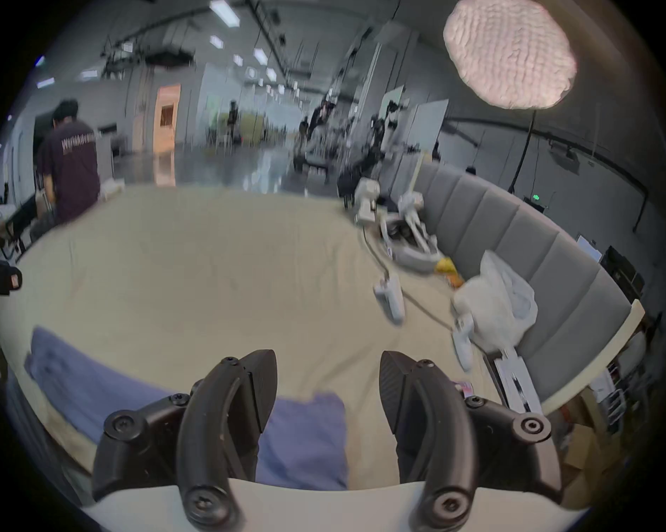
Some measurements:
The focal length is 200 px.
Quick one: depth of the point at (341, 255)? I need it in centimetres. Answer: ~60.2 centimetres
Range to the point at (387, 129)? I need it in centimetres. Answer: ~200.0 centimetres
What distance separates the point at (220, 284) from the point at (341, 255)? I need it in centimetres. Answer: ~35.0 centimetres
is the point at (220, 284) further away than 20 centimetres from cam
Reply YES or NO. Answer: YES
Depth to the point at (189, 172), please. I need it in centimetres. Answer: ~278.8 centimetres
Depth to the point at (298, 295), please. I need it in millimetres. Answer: ~431 millimetres
